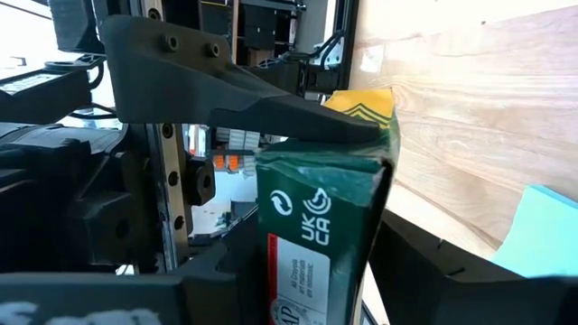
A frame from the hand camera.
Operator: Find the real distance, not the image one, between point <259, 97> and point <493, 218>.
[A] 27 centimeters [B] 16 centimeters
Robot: [A]
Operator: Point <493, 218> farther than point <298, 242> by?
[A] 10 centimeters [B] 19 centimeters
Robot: [B]
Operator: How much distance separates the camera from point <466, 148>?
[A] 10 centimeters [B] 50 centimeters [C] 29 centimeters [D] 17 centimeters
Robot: [C]
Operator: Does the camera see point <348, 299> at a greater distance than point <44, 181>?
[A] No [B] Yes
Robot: [A]
